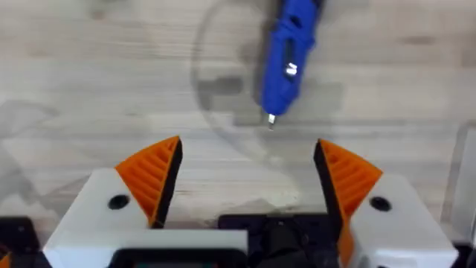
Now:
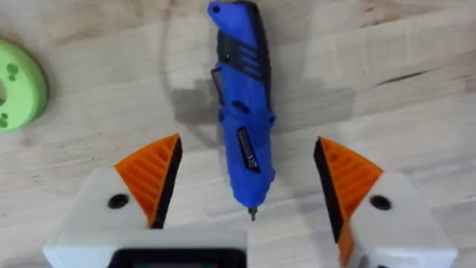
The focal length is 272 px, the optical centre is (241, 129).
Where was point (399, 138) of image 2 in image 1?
[401, 90]
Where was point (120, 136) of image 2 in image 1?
[176, 31]
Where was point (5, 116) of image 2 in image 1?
out of view
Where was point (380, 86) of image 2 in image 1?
[397, 40]
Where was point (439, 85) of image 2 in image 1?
[442, 51]
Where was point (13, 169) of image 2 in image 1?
[71, 38]
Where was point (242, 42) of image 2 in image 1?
out of view
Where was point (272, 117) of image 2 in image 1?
[310, 39]
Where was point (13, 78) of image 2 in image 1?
out of view
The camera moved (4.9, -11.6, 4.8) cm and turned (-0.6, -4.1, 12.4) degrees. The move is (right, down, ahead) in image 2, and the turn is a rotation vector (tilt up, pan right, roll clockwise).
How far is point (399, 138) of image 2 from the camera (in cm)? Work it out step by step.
Same point in image 1: (401, 90)
Lens distortion: small
Corrected for the turn = (401, 90) rotated by (0.6, 4.1, -12.4) degrees = (415, 48)
Disparity in y = 48 − 138 = -90 px
Pixels from centre = 48 − 129 = -81 px
Depth = (focal length × move down − pixels from centre × move ahead) / disparity = (272 × (-11.6) − (-81) × 4.8) / (-90) = (-3155.2 − (-388.8)) / (-90) = -2766.4 / (-90) = 30.7 cm
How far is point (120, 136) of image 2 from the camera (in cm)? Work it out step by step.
Same point in image 1: (176, 31)
Lens distortion: small
Corrected for the turn = (176, 31) rotated by (0.6, 4.1, -12.4) degrees = (176, 43)
Disparity in y = 43 − 136 = -93 px
Pixels from centre = 43 − 129 = -86 px
Depth = (focal length × move down − pixels from centre × move ahead) / disparity = (272 × (-11.6) − (-86) × 4.8) / (-93) = (-3155.2 − (-412.8)) / (-93) = -2742.4 / (-93) = 29.5 cm
